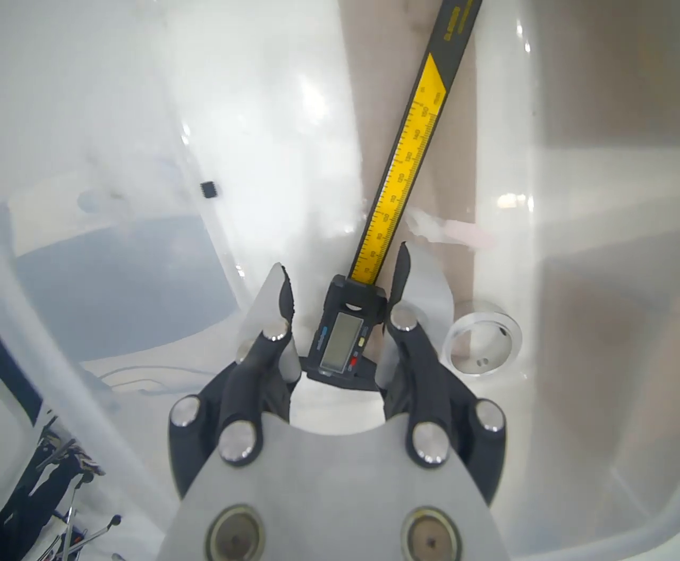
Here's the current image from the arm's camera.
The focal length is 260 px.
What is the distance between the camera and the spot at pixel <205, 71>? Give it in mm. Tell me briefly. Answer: 116 mm, roughly.
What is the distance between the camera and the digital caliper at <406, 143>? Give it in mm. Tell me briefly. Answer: 116 mm, roughly.
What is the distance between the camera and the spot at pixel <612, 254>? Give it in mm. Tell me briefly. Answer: 137 mm, roughly.
